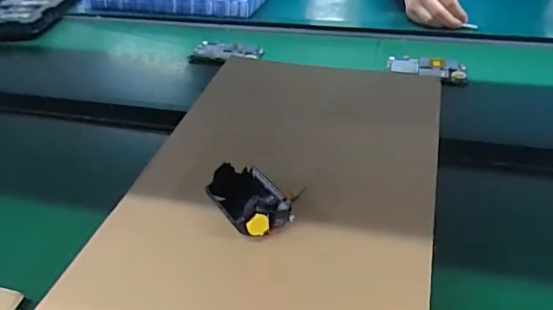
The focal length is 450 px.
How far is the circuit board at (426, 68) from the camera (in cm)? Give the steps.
Edge pixels: (387, 59), (467, 76)
Real size ≈ 13.1 cm
Size in the image = √((467 - 387)² + (76 - 59)²) = 82 px
Depth = focal length × real size / size in the image = 450 × 13.1 / 82 = 71.9 cm
